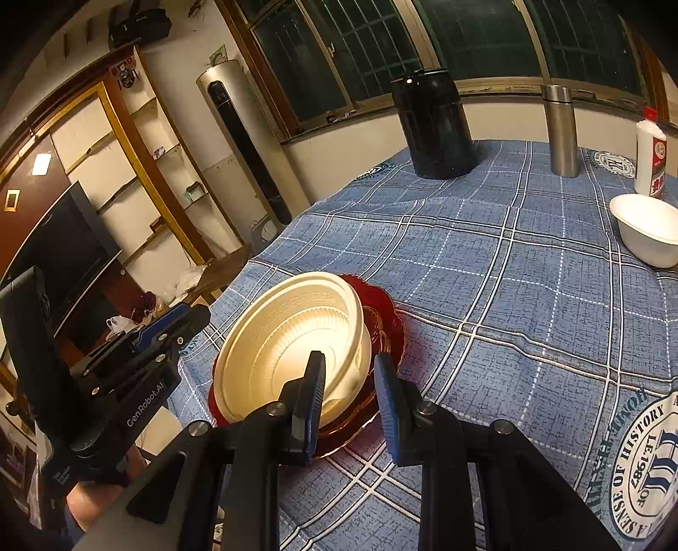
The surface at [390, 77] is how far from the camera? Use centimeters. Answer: 126.5 cm.
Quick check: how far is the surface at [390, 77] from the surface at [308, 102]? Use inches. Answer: 27.7 in.
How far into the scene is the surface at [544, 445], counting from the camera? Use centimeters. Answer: 12.2 cm.
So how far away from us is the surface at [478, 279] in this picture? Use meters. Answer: 0.264 m.
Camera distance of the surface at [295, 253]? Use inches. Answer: 18.0 in.
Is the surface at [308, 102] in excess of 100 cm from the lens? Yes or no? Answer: Yes.
